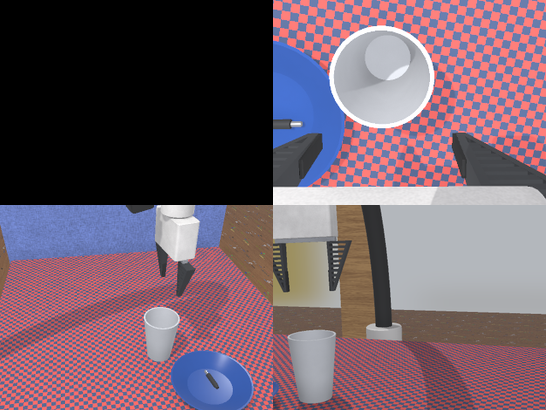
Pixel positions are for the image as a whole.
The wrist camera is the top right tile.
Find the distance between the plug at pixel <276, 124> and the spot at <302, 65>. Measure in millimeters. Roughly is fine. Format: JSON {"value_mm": 64}
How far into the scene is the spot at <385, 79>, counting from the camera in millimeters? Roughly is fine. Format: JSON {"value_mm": 318}
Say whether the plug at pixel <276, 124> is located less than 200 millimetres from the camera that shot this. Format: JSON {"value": false}
